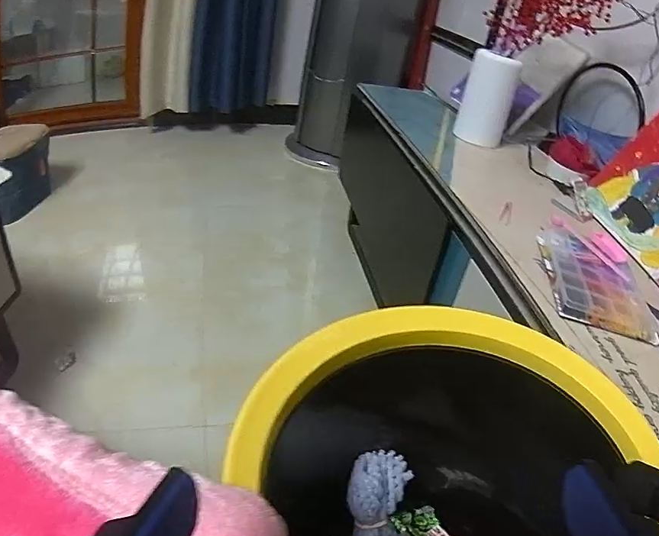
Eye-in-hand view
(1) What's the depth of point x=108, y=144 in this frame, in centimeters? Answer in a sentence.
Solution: From the lens, point x=108, y=144 is about 176.9 cm away.
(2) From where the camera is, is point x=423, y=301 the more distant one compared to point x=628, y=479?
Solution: Yep.
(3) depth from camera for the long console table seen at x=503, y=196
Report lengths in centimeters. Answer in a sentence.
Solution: From the lens, the long console table seen at x=503, y=196 is about 71.0 cm away.
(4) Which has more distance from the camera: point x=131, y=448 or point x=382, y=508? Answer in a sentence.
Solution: Between point x=382, y=508 and point x=131, y=448, the more distant from the lens is point x=131, y=448.
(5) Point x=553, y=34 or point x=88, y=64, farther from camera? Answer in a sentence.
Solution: Checking point x=553, y=34 against point x=88, y=64, the farther from the camera turns out to be point x=88, y=64.
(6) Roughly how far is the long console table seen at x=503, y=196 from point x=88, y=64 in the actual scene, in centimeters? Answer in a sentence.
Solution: Going straight from the long console table seen at x=503, y=196 to point x=88, y=64 covers 207.1 cm.
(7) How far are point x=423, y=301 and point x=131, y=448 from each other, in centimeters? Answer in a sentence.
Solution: In the real scene, point x=423, y=301 and point x=131, y=448 are separated by 57.5 cm, point to point.
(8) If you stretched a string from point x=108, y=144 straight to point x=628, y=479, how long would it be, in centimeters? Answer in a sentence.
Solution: Going straight from point x=108, y=144 to point x=628, y=479 covers 202.6 cm.
